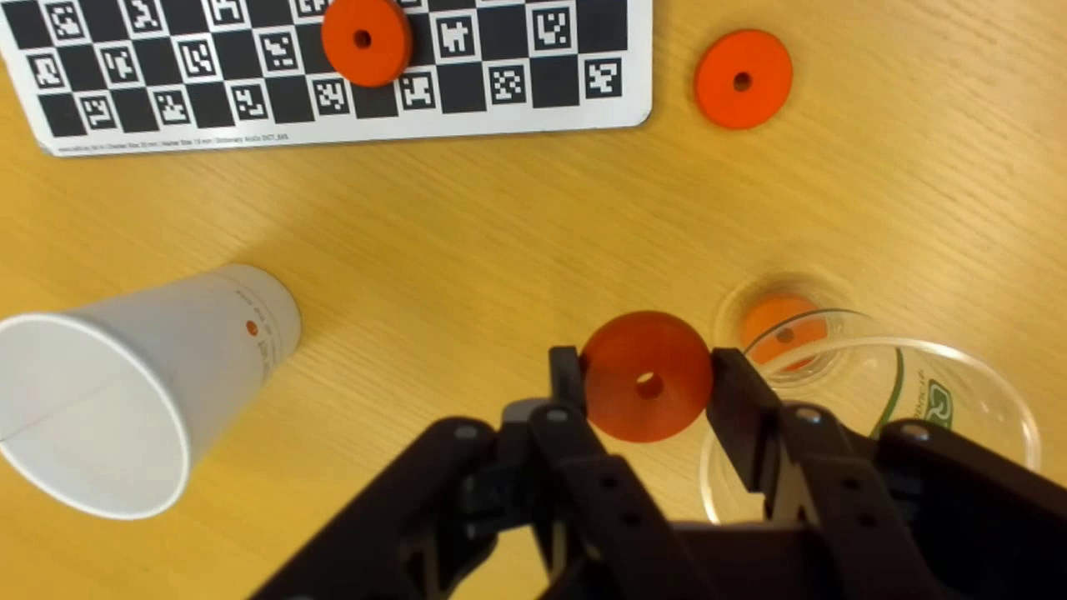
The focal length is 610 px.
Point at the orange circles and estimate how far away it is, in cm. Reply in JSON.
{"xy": [762, 313], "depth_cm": 27.6}
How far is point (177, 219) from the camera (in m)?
0.316
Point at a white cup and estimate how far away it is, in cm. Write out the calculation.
Location: (217, 333)
Edge pixels: (129, 294), (177, 501)
Apparent span = √((177 − 129)² + (501 − 294)²) = 212 px
Actual span ≈ 8.6 cm
Depth = focal length × actual span / apparent span = 610 × 8.6 / 212 = 24.7 cm
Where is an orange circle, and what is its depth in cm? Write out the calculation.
Location: (646, 417)
Edge pixels: (640, 310), (655, 442)
Apparent span = √((655 − 640)² + (442 − 310)²) = 133 px
Actual span ≈ 3.5 cm
Depth = focal length × actual span / apparent span = 610 × 3.5 / 133 = 16.1 cm
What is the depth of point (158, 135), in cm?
29.4
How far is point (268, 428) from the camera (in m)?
0.356
